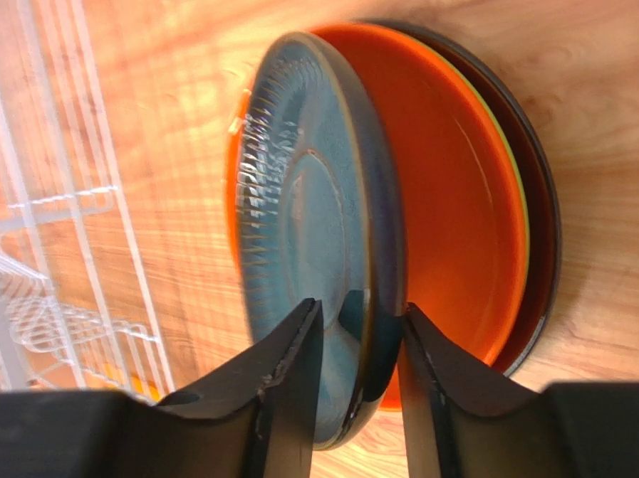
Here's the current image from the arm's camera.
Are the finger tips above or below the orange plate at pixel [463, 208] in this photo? Below
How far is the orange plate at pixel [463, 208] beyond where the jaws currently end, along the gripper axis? About 0.033 m
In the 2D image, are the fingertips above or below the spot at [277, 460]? Above
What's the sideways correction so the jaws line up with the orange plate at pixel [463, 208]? Right by 0.038 m
